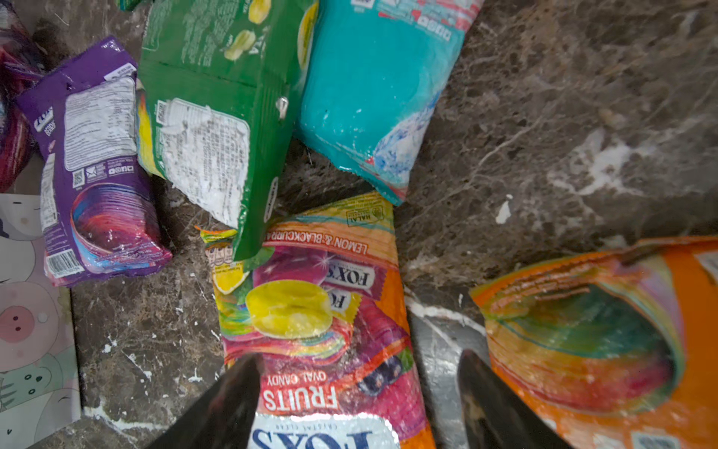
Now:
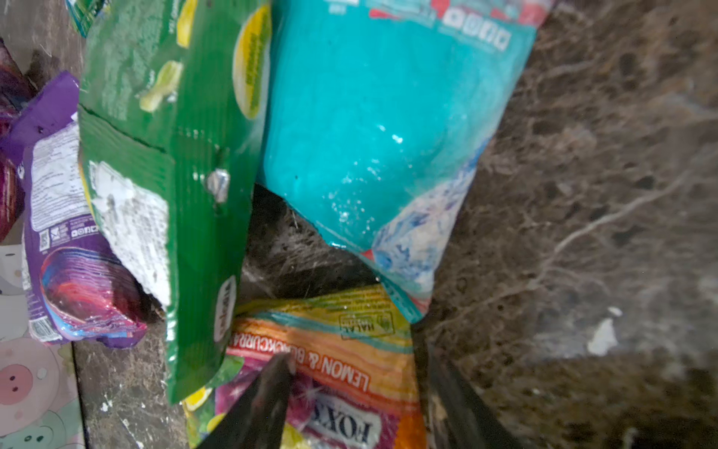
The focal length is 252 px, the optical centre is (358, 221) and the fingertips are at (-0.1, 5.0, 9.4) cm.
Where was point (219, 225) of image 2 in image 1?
[278, 133]
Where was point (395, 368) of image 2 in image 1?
[384, 241]
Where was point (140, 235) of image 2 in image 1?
[206, 151]
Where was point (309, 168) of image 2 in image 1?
[334, 104]
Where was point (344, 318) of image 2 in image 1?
[350, 213]
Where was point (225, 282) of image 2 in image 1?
[274, 178]
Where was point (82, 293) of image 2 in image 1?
[115, 223]
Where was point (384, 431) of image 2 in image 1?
[377, 277]
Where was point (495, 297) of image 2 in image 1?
[445, 196]
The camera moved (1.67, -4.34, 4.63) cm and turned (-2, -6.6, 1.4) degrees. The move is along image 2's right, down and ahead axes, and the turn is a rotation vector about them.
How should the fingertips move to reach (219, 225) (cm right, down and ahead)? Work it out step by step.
Match in image 1: (278, 133)
Lens distortion: small, but non-square pixels can throw off triangulation
Estimated depth ≈ 7.5 cm
Right of the camera = (x - centre x) * depth / focal length = (219 - 358) * 7.5 / 252 = -4.1 cm
Down from the camera = (y - centre y) * depth / focal length = (225 - 221) * 7.5 / 252 = 0.1 cm
From the fingertips = (right, down, depth) - fingertips = (-4.1, 0.1, 7.5) - (-0.1, 5.0, 9.4) = (-4.0, -4.9, -1.9) cm
Between the fingers? no
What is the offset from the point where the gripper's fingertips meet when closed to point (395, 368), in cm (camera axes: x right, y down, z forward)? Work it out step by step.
Match in image 1: (384, 241)
Lens distortion: small
With the camera's turn undone = (384, 241) rotated by (2, 6.6, -1.4) degrees = (414, 231)
Parallax in y = 231 - 368 = -137 px
Pixels from centre = 231 - 221 = 10 px
Depth = (focal length * move down - pixels from centre * move ahead) / parallax = (252 * (-4.34) - 10 * 4.63) / (-137) = (-1093.68 - 46.3) / (-137) = -1139.98 / (-137) = 8.3 cm
Right of the camera ≈ 1.2 cm
Down from the camera ≈ 4.5 cm
From the fingertips = (right, down, depth) - fingertips = (1.2, 4.5, 8.3) - (-0.1, 5.0, 9.4) = (1.3, -0.5, -1.1) cm
Between the fingers? yes
